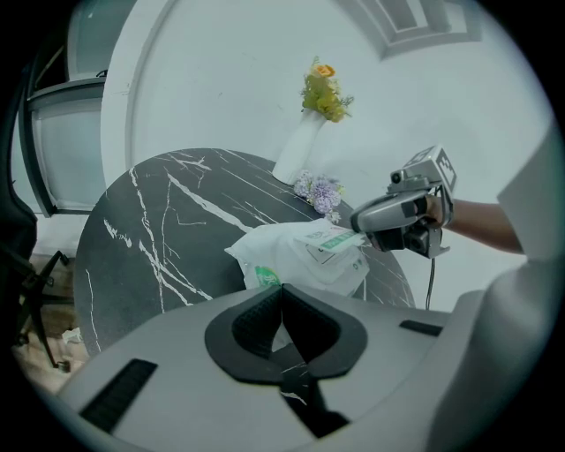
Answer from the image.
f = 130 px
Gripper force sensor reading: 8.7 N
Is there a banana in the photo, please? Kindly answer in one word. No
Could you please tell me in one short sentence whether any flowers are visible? Yes, there are flowers in view.
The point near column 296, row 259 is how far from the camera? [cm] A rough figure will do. 13 centimetres
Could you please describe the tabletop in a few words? Dark, marble-patterned tabletop
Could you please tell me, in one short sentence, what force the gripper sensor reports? The gripper force sensor reads 8.7 N.
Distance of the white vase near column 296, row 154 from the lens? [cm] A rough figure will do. 38 centimetres
